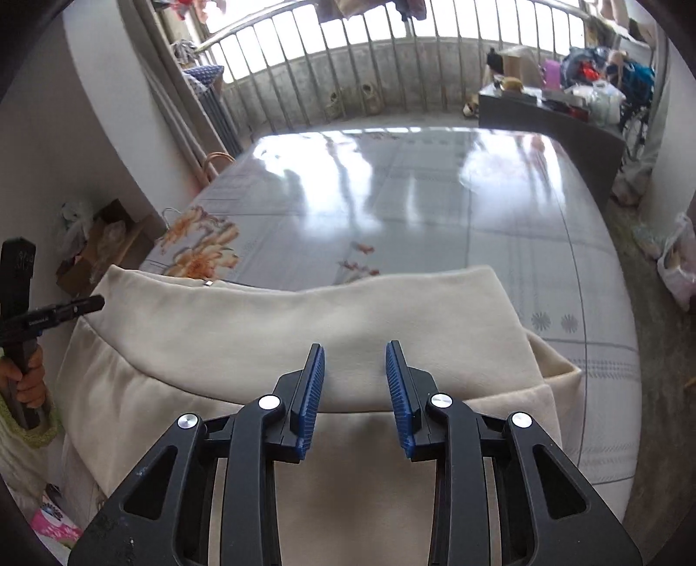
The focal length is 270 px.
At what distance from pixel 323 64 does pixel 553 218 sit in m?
1.942

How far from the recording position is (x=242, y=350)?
0.495 feet

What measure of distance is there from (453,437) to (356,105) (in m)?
2.099

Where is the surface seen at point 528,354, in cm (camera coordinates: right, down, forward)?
(9.2, 3.6, 11.8)

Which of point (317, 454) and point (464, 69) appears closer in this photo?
point (317, 454)

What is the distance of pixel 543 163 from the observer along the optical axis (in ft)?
0.845

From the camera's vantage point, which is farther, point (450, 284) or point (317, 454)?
point (450, 284)

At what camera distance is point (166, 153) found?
768 mm

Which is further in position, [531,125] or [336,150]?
[531,125]

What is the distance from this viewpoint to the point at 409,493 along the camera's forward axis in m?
0.090

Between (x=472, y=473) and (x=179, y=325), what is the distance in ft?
0.679

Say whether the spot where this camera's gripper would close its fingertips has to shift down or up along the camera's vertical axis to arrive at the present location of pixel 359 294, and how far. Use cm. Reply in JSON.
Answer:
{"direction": "up", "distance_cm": 3.1}

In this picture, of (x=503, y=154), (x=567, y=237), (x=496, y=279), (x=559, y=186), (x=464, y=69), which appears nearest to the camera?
(x=496, y=279)

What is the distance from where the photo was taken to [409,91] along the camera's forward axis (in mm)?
1513

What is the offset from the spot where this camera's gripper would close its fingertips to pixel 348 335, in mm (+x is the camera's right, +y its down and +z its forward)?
(-5, -9, 17)

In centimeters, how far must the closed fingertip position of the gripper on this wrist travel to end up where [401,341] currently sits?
2.5

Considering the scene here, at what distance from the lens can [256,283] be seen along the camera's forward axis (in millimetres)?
239

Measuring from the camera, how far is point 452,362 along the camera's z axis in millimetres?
122

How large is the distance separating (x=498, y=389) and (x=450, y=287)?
2.78 inches

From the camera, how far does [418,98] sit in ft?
5.066

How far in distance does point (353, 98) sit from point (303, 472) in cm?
209.0

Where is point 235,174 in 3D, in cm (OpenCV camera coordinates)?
(-20.9, -19.4, 40.7)

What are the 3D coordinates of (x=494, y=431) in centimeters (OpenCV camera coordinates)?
(4.3, 4.5, 6.6)

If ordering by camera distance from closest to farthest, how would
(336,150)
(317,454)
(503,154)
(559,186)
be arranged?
(317,454), (559,186), (503,154), (336,150)

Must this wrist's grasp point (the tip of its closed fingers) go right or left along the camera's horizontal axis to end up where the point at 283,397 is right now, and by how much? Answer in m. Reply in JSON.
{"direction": "left", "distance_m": 0.026}

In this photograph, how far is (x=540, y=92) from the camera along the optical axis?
600 mm

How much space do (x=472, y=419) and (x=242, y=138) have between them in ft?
6.812
